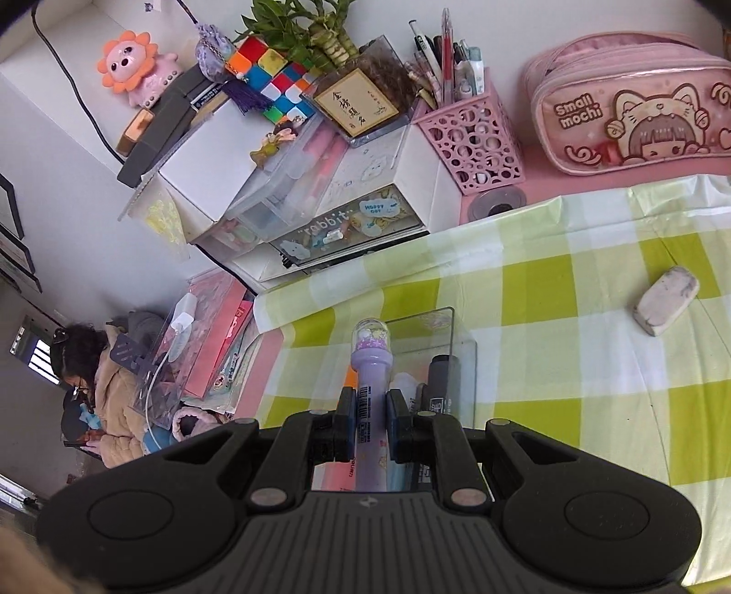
**the depth at the purple pen at 370,398?
A) 24.5 inches
B) 5.4 inches
C) 11.5 inches**
B

**the depth at point 230,438?
A) 3.1 inches
B) 5.1 inches**
A

**the depth at point 521,459?
A) 1.4 inches
B) 0.8 inches
C) 2.7 inches
D) 0.4 inches**
C

**the depth at point 485,446?
A) 7.2 inches
B) 3.3 inches
C) 15.8 inches
D) 34.6 inches**
B

